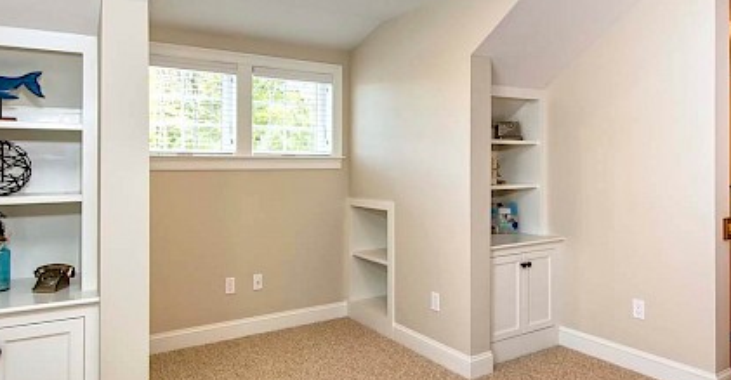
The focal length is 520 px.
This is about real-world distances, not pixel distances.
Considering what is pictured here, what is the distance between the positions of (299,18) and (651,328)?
2.98 meters

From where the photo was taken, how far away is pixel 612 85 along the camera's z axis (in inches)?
130

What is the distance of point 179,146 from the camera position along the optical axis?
143 inches

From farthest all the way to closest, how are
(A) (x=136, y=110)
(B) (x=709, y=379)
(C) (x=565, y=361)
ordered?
(C) (x=565, y=361), (B) (x=709, y=379), (A) (x=136, y=110)

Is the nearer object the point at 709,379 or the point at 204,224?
the point at 709,379

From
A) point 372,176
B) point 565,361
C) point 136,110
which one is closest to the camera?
point 136,110

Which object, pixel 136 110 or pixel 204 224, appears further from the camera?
pixel 204 224

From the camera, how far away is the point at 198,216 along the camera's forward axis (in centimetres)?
368

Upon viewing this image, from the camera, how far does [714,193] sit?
2803 millimetres

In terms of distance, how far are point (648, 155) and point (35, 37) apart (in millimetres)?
3196

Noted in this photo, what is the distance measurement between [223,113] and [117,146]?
1.87m

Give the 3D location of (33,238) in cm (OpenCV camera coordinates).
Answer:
(-154, 23, 242)

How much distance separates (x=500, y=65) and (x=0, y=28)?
2.60 meters

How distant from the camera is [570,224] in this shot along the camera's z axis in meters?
3.61

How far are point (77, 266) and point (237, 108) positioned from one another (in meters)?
1.73

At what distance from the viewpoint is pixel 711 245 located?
2.82 metres

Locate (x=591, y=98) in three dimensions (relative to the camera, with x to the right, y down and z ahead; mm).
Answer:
(1477, -603, 3424)

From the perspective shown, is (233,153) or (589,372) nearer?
(589,372)

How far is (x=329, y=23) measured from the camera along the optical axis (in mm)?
3710

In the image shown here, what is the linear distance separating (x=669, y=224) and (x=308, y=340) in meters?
2.46

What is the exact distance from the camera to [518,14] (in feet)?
9.54

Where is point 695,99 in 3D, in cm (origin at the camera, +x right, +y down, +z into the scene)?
(180, -49, 286)

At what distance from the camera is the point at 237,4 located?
3.28 m
